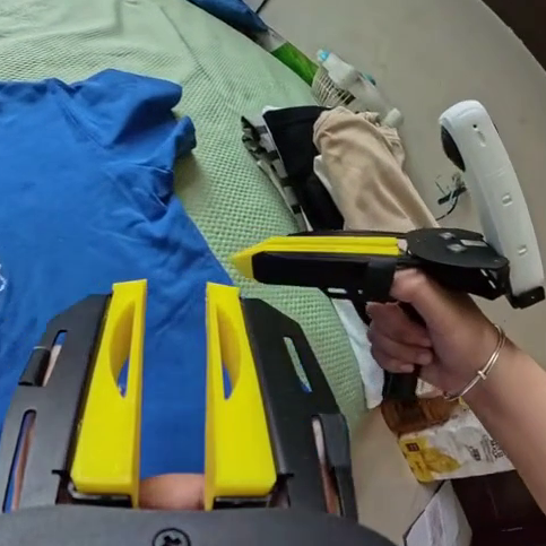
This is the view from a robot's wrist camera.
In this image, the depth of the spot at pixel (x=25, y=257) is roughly 21.5 cm.
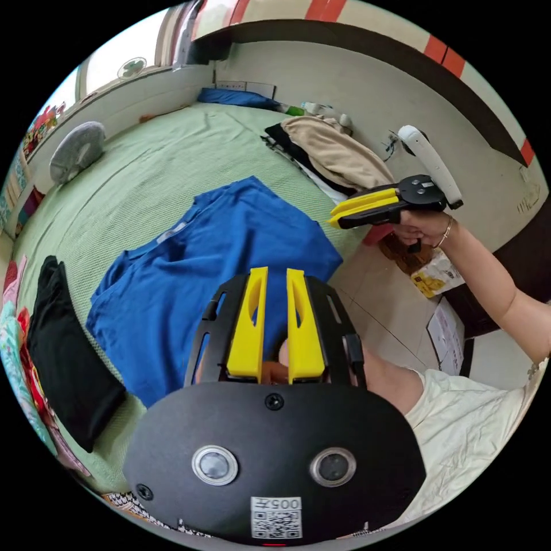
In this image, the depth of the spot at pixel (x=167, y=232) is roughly 31.4 cm.
